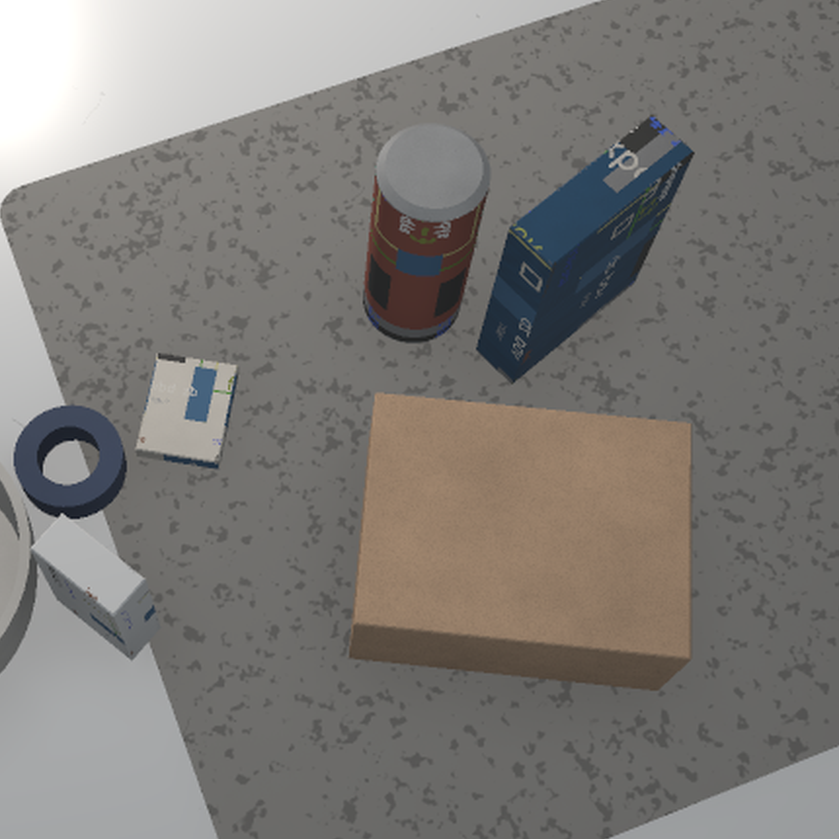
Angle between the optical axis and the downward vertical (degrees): 24°
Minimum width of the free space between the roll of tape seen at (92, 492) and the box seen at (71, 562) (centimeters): 2.7 centimetres
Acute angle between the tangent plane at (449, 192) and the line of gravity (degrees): 90°
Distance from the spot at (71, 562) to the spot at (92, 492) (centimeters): 8.6 centimetres
